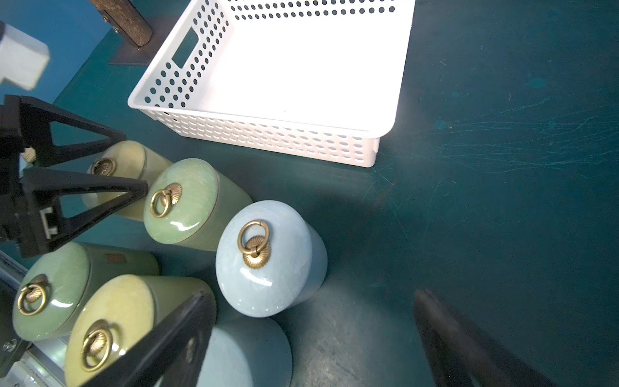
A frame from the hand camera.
Operator: how much to nudge the hand left or right for the tea canister seen at x=271, y=252
Give it in millimeters.
Robot: 29 millimetres to the left
Operator: How far back from the lens is the green canister seen at x=67, y=274, in millimeters?
Robot: 200 millimetres
Operator: Based on this wrist cam shot, is the green canister seen at x=67, y=274 left of where the TCP is now? Answer yes or no.
Robot: yes
Operator: How far must I translate sideways so my jaws align with the basket seen at x=274, y=75, in millimeters?
Robot: 62 millimetres to the left
